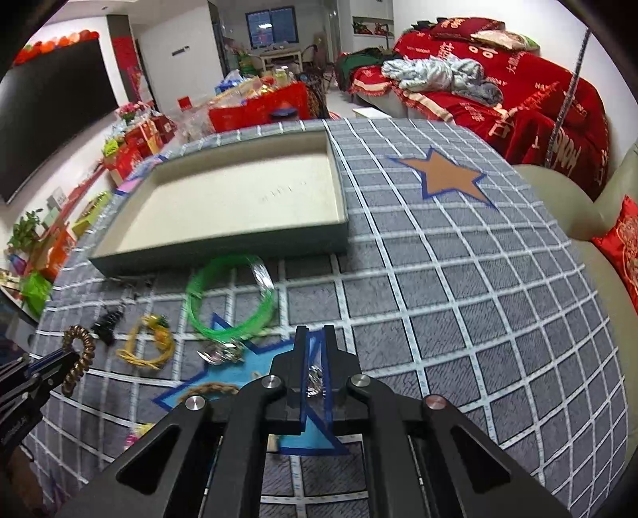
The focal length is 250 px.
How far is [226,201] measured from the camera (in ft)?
0.874

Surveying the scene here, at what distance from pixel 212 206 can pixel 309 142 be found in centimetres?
16.2

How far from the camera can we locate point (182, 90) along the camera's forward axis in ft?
10.013

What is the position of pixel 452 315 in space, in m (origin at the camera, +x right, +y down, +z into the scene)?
(0.104, 0.032, 0.160)

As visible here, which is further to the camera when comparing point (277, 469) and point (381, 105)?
point (381, 105)

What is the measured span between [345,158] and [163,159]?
39.0 cm

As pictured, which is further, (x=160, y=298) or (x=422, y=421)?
(x=160, y=298)

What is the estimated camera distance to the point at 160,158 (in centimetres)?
42.4

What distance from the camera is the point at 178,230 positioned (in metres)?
0.245

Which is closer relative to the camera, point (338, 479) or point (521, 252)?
point (338, 479)

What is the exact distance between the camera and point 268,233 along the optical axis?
0.600ft

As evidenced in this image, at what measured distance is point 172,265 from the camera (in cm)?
21.0

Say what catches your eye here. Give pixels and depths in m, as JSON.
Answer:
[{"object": "small shiny silver pendant", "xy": [315, 381], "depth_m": 0.144}, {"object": "silver heart charm", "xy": [221, 353], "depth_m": 0.154}]

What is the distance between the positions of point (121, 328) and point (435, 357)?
0.266 meters

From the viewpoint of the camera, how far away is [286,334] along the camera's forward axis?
0.167m

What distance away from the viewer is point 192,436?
0.156 ft

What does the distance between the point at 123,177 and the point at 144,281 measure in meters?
2.183

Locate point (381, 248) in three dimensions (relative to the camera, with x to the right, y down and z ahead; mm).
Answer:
(59, -20, 205)
